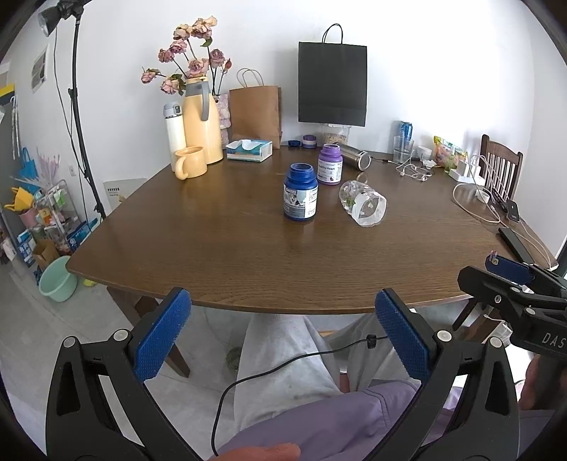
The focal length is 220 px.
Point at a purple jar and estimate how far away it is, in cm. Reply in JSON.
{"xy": [329, 168], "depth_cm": 52.8}
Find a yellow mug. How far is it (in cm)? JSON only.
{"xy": [191, 164], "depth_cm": 58.3}
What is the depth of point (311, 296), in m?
0.28
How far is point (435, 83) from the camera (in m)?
0.66
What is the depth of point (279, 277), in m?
0.30
